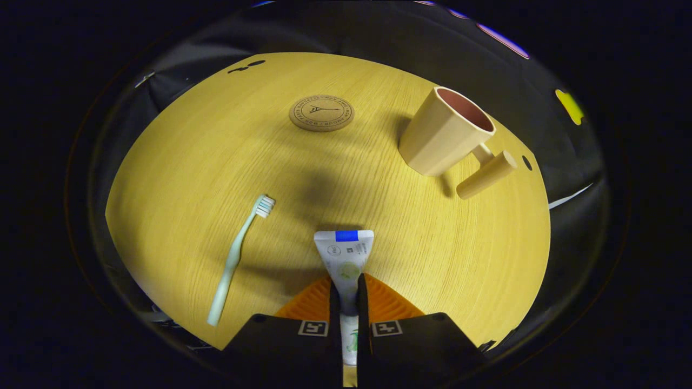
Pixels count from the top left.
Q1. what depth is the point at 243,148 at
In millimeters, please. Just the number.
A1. 182

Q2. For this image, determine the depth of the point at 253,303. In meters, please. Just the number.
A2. 0.118

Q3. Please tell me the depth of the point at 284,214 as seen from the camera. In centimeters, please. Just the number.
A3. 15.9

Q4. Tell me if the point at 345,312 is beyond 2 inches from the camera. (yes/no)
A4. Yes

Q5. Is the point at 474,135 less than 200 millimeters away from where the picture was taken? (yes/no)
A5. Yes

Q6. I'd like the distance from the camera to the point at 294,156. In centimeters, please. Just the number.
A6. 18.6

